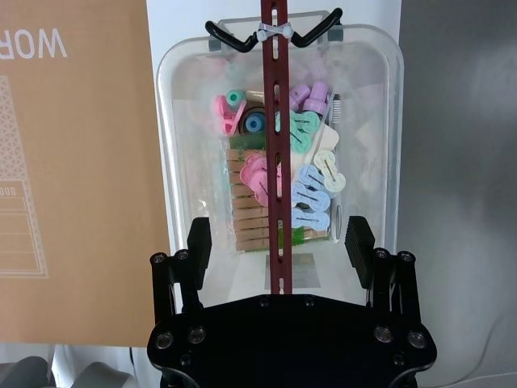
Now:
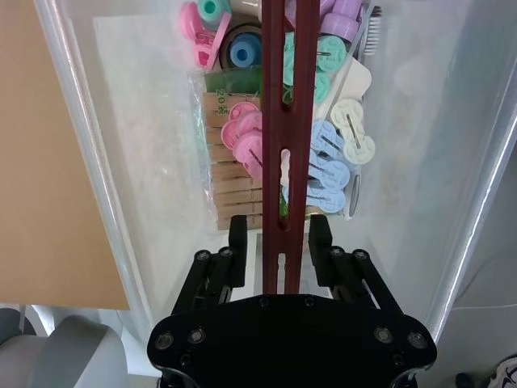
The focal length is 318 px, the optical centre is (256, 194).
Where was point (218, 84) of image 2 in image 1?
[238, 143]
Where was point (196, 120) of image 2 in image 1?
[223, 168]
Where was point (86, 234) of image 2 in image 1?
[126, 270]
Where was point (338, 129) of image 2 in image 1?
[319, 170]
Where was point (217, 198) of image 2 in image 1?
[236, 224]
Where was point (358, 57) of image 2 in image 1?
[328, 124]
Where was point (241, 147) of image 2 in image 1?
[254, 180]
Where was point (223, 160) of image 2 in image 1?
[240, 195]
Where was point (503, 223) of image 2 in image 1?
[502, 282]
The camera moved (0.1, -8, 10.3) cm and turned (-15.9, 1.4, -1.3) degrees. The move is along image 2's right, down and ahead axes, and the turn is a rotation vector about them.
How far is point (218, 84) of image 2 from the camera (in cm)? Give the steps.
In image 1: (238, 143)
Lens distortion: small
Corrected for the turn = (238, 143) rotated by (15.9, -1.4, 1.3) degrees = (231, 45)
Disparity in y = 45 − 84 = -39 px
Pixels from centre = 45 − 194 = -149 px
Depth = (focal length × move down − pixels from centre × move ahead) / disparity = (318 × (-8) − (-149) × 10.3) / (-39) = (-2544 − (-1534.7)) / (-39) = -1009.3 / (-39) = 25.9 cm
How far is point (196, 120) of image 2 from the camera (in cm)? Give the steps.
In image 1: (223, 168)
Lens distortion: small
Corrected for the turn = (223, 168) rotated by (15.9, -1.4, 1.3) degrees = (214, 74)
Disparity in y = 74 − 120 = -46 px
Pixels from centre = 74 − 194 = -120 px
Depth = (focal length × move down − pixels from centre × move ahead) / disparity = (318 × (-8) − (-120) × 10.3) / (-46) = (-2544 − (-1236)) / (-46) = -1308 / (-46) = 28.4 cm
